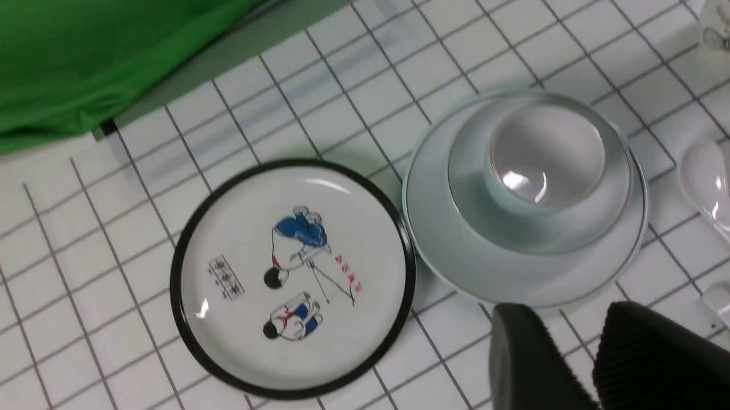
**How big is the depth gap between the spot at 104,155 and the spot at 370,354, in millimeters? Just the number.**
73

**The spot at 222,247: less than 540 millimetres from camera? Yes or no?**
Yes.

**distance camera the spot at 701,209
I need it in millimeters. Just the number.**
388

**For the log: distance between the spot at 104,155 and the spot at 370,354, in millimeters? Just the number.**
285

**How far is the spot at 210,156 from where the picture was taken, in millimeters? Just the number.**
438

**What is the depth value of the spot at 461,350, in millimeters? Just the number.**
385

